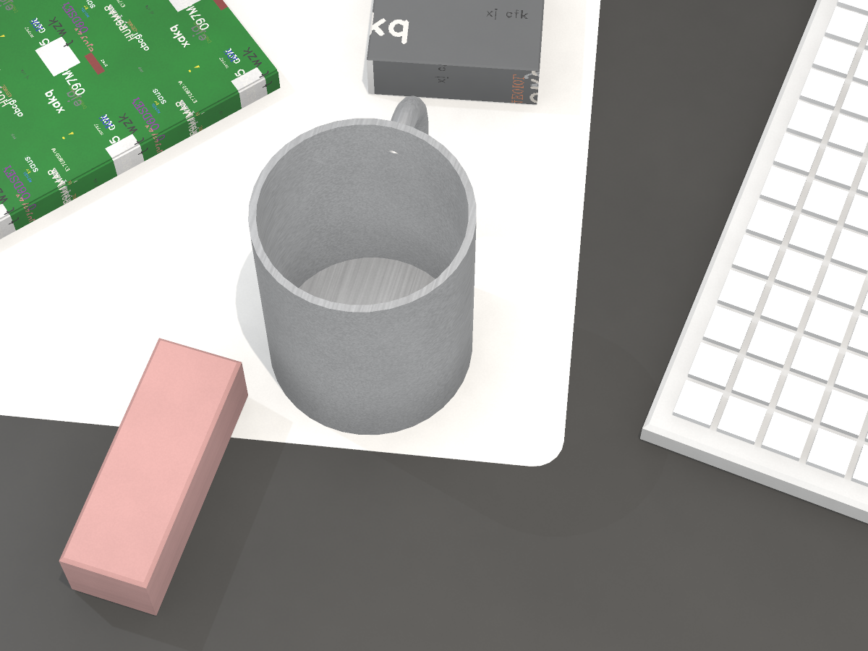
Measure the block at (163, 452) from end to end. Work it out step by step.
Physical size ~ 10.7 cm
Endpoints: (103, 598), (206, 351)
Apparent size = sqrt((206 - 103)**2 + (598 - 351)**2) = 268 px
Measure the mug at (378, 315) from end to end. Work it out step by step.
Physical size ~ 13.4 cm
Endpoints: (346, 119), (397, 431)
Apparent size = sqrt((397 - 346)**2 + (431 - 119)**2) = 316 px
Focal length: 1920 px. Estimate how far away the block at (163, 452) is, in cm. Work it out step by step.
Distance from the camera = focal length * physical size / apparent size = 1920 * 10.7 / 268 = 76.7 cm
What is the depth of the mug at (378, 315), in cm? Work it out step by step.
Distance from the camera = focal length * physical size / apparent size = 1920 * 13.4 / 316 = 81.4 cm
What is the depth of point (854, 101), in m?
0.859
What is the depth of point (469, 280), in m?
0.745
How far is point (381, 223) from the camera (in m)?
0.811
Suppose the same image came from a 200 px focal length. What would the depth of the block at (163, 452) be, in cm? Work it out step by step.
Distance from the camera = focal length * physical size / apparent size = 200 * 10.7 / 268 = 8.0 cm
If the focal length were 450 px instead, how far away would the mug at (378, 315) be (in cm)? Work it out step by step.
Distance from the camera = focal length * physical size / apparent size = 450 * 13.4 / 316 = 19.1 cm
